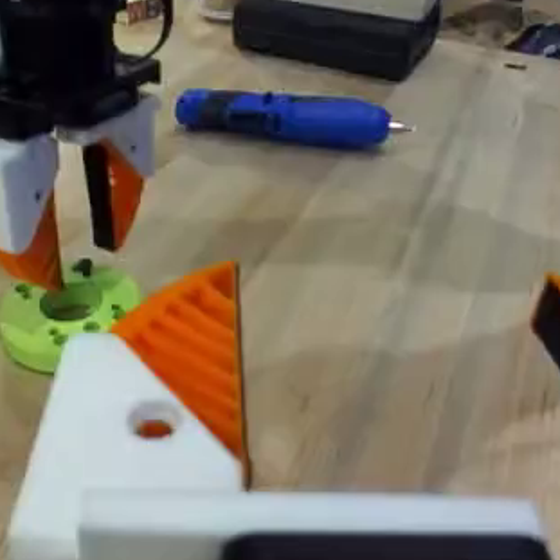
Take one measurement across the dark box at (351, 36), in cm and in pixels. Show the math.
Physical size ≈ 24.8 cm
Edge pixels: (233, 21), (429, 46)
Apparent size = √((429 − 233)² + (46 − 21)²) = 198 px
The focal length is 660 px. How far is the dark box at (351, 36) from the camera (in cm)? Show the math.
Distance from the camera = focal length × physical size ÷ apparent size = 660 × 24.8 ÷ 198 = 82.7 cm
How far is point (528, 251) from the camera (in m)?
0.509
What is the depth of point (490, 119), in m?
0.705
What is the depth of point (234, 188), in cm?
56.7
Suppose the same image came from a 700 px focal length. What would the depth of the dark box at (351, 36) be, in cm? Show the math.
Distance from the camera = focal length × physical size ÷ apparent size = 700 × 24.8 ÷ 198 = 87.7 cm
